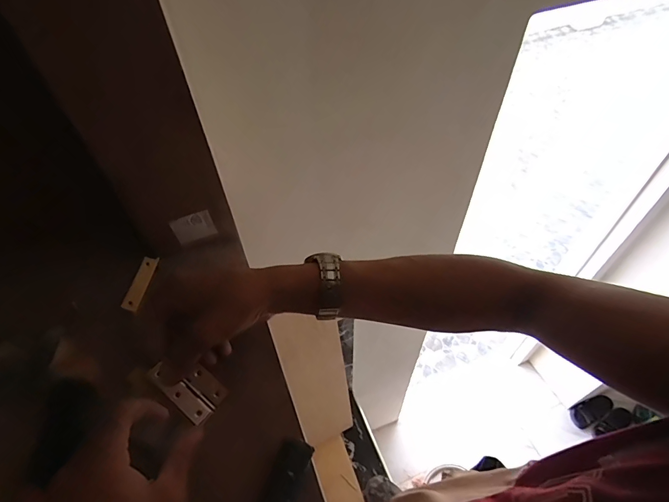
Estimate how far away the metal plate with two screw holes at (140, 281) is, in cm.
44.4
